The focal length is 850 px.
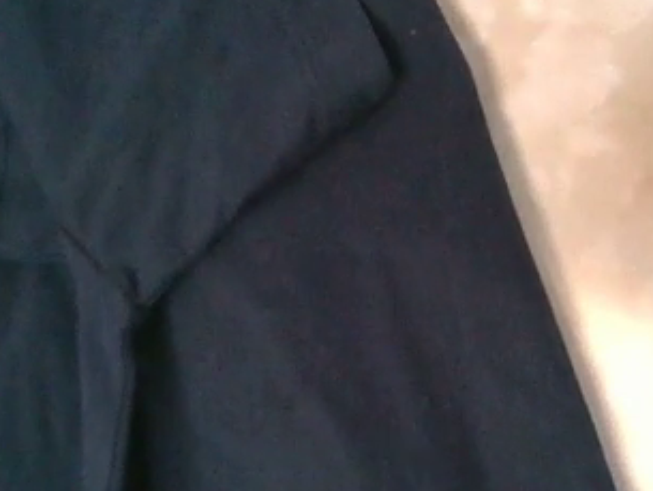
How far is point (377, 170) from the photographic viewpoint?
23.1cm

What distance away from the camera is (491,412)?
0.199 metres

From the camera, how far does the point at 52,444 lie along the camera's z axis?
246 millimetres

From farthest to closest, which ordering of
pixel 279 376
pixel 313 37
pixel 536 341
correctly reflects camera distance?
pixel 313 37 > pixel 279 376 > pixel 536 341

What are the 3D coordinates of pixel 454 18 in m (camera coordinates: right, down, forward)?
(0.038, -0.067, 0.247)

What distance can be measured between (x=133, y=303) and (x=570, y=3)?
148mm

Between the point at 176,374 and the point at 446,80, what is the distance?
4.32 inches

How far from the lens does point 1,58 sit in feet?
0.947

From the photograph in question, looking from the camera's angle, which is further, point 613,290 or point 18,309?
point 18,309

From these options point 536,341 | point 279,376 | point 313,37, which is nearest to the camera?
point 536,341

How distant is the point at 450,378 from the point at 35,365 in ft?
0.419

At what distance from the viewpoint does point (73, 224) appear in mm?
259

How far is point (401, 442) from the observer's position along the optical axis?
206 millimetres

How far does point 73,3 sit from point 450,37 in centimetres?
12.8

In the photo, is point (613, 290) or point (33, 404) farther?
point (33, 404)

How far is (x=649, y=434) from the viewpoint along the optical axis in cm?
18.8

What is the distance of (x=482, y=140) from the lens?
0.733ft

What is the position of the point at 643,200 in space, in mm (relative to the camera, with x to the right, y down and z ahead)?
(80, -11, 206)

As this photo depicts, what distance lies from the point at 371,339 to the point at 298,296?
0.024 m

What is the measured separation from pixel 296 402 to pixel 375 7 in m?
0.115

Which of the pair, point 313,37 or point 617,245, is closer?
point 617,245

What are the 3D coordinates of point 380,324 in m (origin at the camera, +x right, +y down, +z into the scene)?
(0.014, 0.021, 0.219)

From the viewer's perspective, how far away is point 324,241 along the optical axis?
0.757 feet
